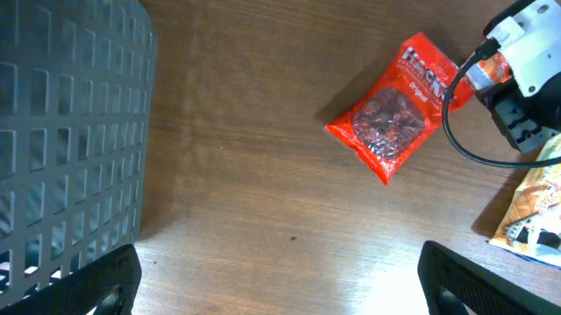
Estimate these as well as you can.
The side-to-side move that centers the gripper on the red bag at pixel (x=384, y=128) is 12.8 centimetres to the right.
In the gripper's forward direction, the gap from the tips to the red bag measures 26.2 centimetres.
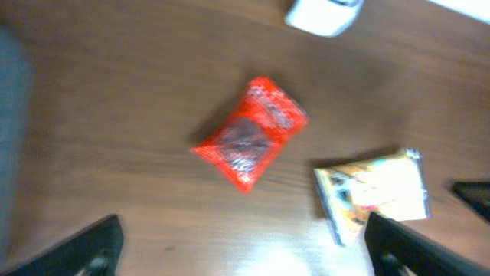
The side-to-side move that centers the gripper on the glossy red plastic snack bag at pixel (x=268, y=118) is 3.6 centimetres to the right.
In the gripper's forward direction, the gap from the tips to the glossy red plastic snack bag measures 30.3 centimetres.
